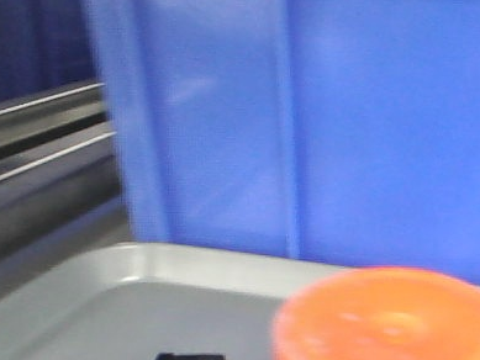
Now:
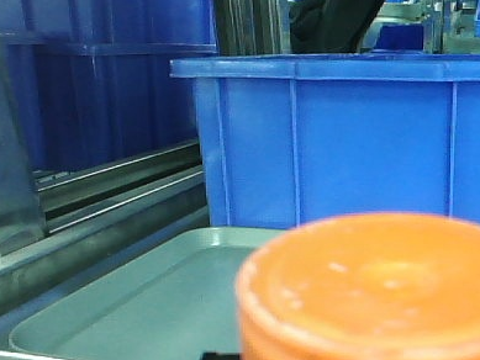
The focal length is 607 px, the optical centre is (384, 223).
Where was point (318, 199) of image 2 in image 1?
[335, 201]
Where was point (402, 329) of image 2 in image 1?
moved
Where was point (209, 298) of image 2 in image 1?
out of view
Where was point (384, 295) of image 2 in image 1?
moved
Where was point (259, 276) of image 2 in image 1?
moved
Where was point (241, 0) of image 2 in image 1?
out of view
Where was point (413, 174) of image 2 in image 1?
out of view
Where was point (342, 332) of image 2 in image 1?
moved
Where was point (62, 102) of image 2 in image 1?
out of view
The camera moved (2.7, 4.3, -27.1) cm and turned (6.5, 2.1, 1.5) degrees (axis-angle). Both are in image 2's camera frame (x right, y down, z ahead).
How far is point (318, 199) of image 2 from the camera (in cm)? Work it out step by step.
Same point in image 1: (335, 201)
Lens distortion: small
With the camera's turn undone = (335, 201) rotated by (-6.5, -2.1, -1.5) degrees = (313, 272)
Disparity in y = 272 - 199 = 73 px
Pixels from centre = 272 - 223 = 49 px
Depth = (focal length * move down - pixels from centre * move ahead) / disparity = (607 * 4.3 - 49 * (-27.1)) / 73 = (2610.1 - (-1327.9)) / 73 = 3938 / 73 = 53.9 cm
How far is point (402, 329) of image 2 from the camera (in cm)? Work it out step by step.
Same point in image 1: it moved, so can't triangulate
Depth by eye ≈ 7.3 cm
